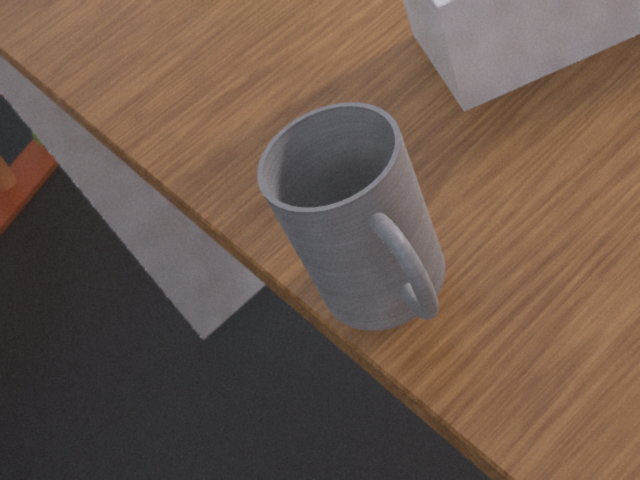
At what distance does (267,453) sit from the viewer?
4.872 feet

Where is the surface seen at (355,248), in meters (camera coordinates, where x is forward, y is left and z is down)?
(0.398, -0.018, 0.004)

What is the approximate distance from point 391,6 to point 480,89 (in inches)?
6.37

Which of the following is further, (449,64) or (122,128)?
(122,128)

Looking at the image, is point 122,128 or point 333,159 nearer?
point 333,159

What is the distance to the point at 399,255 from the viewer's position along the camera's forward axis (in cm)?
37.1

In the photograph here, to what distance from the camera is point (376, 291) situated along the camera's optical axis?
42.5cm

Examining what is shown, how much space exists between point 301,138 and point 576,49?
22.3cm

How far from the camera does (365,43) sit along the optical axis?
0.636m

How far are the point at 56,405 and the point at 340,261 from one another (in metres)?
1.504

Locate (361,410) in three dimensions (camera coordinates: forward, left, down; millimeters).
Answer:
(1477, -79, 323)

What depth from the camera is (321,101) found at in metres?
0.607

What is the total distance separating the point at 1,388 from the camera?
1828 millimetres

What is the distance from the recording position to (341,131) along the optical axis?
0.436 m

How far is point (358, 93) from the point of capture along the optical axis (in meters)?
0.598

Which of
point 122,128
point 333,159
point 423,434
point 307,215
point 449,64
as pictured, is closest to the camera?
point 307,215

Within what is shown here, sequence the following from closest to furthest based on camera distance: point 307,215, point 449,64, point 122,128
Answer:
point 307,215, point 449,64, point 122,128

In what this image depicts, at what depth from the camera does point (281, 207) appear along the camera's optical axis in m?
0.387

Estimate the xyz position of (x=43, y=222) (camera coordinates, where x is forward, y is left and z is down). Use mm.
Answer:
(2184, 776, -49)

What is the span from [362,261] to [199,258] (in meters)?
1.227

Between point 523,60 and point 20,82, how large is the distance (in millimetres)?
920

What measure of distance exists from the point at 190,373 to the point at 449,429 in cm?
132.7
